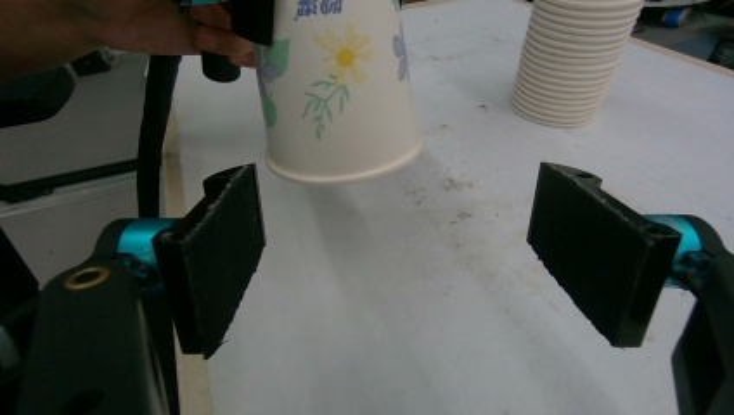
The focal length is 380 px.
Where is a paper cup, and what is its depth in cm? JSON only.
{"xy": [333, 64], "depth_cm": 12.6}
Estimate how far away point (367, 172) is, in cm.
14.3
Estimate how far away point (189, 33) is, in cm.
23.9
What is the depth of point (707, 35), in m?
2.225
